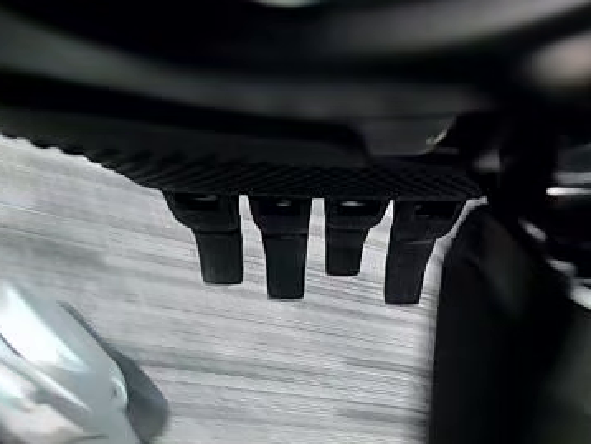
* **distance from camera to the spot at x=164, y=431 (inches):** 21.3
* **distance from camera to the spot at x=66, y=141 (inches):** 2.8
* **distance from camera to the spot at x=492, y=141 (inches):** 2.7
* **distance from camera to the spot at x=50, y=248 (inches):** 20.9
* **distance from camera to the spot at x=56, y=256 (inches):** 20.9
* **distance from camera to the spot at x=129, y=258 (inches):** 21.7
